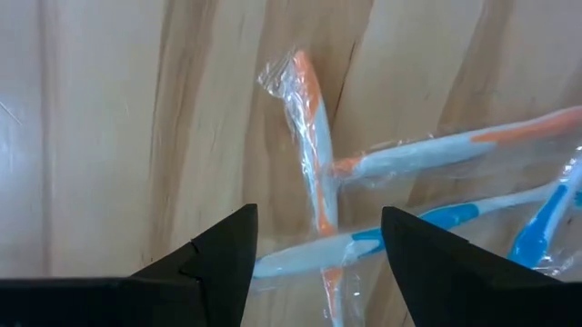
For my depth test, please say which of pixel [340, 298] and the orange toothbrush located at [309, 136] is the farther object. pixel [340, 298]
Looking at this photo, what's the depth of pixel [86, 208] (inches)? 6.3 inches
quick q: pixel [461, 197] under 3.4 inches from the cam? nope
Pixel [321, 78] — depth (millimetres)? 132 millimetres
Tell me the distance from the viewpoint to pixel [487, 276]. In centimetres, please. 5.9 centimetres
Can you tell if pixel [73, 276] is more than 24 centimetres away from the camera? nope
